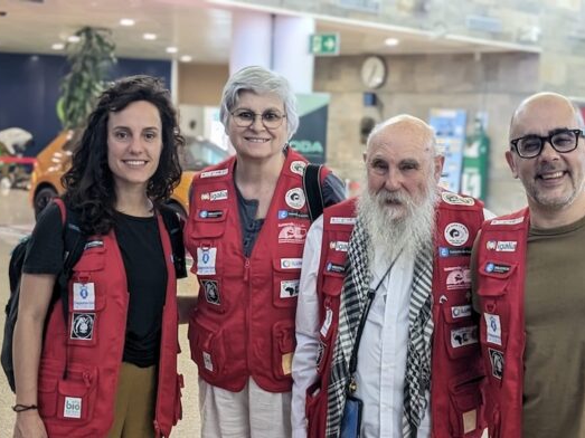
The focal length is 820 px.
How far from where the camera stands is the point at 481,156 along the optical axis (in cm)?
1685

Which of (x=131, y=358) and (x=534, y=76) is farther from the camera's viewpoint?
(x=534, y=76)

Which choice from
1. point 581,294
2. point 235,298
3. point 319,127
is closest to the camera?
point 581,294

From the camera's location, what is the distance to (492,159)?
55.5ft

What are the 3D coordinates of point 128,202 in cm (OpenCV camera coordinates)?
(-52, -5, 262)

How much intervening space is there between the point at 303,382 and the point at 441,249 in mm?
617

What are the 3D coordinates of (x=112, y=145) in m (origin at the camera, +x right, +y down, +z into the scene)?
(-0.56, -0.23, 2.56)

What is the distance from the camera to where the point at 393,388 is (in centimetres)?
236

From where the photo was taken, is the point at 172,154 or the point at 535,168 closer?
the point at 535,168

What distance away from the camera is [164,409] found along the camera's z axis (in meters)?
2.61

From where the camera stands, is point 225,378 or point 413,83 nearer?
point 225,378

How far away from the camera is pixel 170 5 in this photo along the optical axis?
1129cm

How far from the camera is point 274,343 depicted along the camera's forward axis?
8.86ft

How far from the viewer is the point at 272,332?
8.86ft

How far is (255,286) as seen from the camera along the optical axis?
2.69 metres

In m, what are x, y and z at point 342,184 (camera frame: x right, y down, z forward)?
(0.18, -0.12, 3.00)

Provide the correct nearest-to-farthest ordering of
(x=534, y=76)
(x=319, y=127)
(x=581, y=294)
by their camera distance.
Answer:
(x=581, y=294)
(x=319, y=127)
(x=534, y=76)

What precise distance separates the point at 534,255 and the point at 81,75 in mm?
12166

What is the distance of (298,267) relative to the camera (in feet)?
8.85

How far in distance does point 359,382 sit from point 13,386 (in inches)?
41.0

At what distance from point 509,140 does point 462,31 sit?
1339 cm

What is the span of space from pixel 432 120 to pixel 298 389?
15.6 metres

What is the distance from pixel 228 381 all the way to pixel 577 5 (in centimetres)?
1656
